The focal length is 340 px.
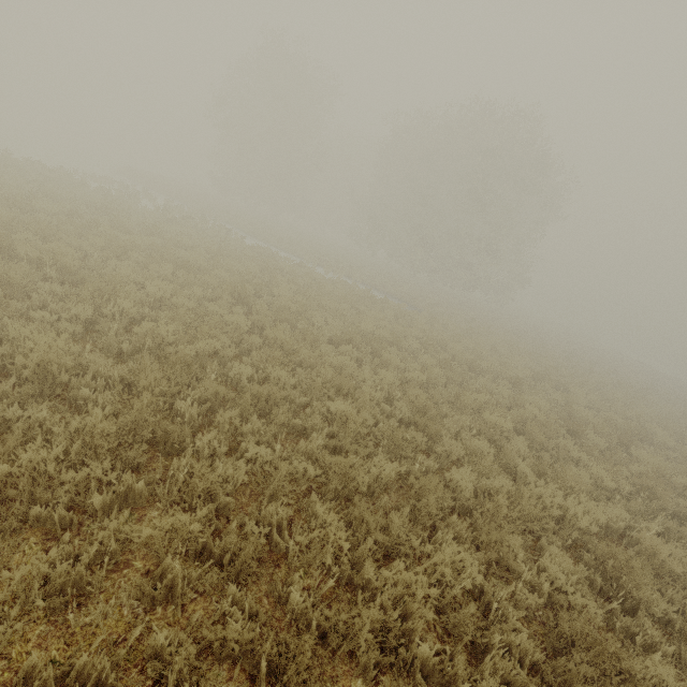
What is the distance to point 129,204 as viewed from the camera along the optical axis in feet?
57.0

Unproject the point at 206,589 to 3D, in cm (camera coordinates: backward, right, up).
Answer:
(-311, -124, -223)

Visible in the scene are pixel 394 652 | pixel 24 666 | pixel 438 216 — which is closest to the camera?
pixel 24 666

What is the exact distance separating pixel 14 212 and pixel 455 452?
13728 mm

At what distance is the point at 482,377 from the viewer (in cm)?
1227

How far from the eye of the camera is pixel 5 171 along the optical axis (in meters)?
14.1

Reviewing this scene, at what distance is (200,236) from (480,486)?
52.2 ft

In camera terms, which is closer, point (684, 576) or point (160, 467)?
point (160, 467)

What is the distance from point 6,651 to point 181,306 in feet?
21.6

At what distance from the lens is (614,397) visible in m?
15.7

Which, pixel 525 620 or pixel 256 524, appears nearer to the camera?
pixel 256 524

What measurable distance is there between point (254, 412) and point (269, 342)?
3.04 metres

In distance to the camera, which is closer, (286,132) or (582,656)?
(582,656)

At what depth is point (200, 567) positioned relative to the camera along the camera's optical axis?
3324mm

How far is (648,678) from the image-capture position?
3574mm

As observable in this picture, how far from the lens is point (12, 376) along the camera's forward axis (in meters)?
4.57

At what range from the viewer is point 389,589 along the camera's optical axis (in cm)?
332

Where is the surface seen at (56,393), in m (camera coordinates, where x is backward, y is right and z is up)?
(-4.40, -3.68, -0.64)

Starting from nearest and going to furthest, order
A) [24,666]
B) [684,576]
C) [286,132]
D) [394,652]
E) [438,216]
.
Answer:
[24,666] → [394,652] → [684,576] → [438,216] → [286,132]

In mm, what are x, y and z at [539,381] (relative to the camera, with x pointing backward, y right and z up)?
(-14938, 8519, -1657)

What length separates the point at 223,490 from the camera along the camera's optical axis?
385 centimetres
